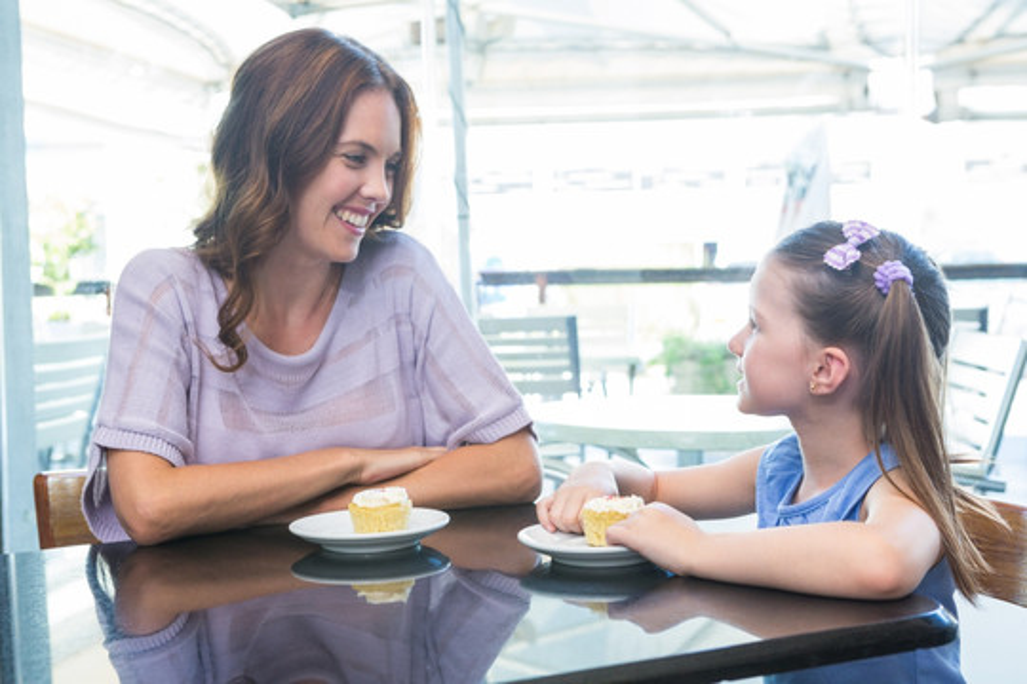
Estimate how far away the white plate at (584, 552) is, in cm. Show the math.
Edge pixels: (518, 532), (640, 564)
Actual span ≈ 13.6 cm
Span in pixels = sqrt((640 - 518)^2 + (564 - 532)^2) = 126 px
Focal length ≈ 1120 px
Distance = focal length * actual span / span in pixels = 1120 * 13.6 / 126 = 120.9 cm
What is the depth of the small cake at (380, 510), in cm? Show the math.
Edge pixels: (347, 509), (412, 509)
Actual span ≈ 7.6 cm
Span in pixels = 412 - 347 = 65 px
Distance = focal length * actual span / span in pixels = 1120 * 7.6 / 65 = 131.0 cm
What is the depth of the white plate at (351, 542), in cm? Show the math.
Edge pixels: (287, 527), (450, 520)
Actual span ≈ 19.0 cm
Span in pixels = sqrt((450 - 287)^2 + (527 - 520)^2) = 163 px
Distance = focal length * actual span / span in pixels = 1120 * 19.0 / 163 = 130.6 cm
